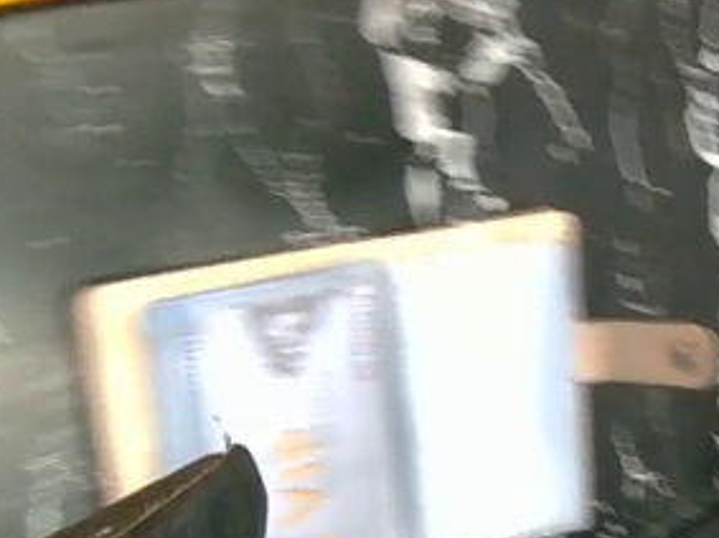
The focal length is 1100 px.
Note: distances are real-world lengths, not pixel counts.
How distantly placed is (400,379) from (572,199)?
9.6 cm

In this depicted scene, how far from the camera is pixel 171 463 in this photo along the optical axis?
28.6 cm

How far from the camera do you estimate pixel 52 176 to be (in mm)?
275

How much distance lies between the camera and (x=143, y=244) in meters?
0.289

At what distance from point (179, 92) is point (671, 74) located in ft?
0.623

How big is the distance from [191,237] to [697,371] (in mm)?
171

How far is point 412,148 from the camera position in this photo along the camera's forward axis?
0.332 meters

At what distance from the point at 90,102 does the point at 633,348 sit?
0.632 ft

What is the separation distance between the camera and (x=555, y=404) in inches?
14.34

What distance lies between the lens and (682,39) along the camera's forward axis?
0.394 m

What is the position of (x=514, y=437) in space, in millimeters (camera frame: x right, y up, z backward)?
(51, -55, -354)

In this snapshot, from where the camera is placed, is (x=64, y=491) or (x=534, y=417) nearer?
(x=64, y=491)

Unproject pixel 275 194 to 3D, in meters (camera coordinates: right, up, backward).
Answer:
(-0.021, 0.020, -0.308)

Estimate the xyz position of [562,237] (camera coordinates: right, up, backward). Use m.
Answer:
(0.069, 0.011, -0.366)

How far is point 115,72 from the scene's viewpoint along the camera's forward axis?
281 mm

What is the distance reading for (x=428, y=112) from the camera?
1.094 ft

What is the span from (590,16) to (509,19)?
0.119 ft

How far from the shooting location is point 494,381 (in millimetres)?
347

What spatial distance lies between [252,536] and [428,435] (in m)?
0.186
